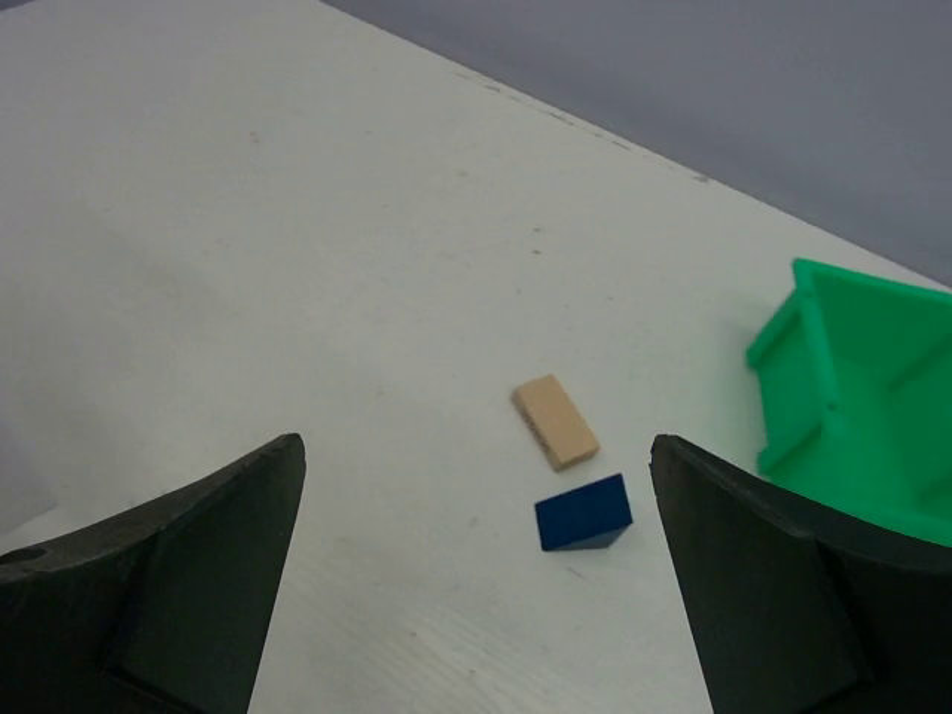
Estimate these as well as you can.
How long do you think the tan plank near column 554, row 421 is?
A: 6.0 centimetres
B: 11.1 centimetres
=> A
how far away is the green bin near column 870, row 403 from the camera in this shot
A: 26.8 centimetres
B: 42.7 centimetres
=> B
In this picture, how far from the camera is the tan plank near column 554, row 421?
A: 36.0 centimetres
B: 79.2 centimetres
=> A
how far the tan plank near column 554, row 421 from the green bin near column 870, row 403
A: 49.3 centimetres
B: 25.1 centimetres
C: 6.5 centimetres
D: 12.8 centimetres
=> B
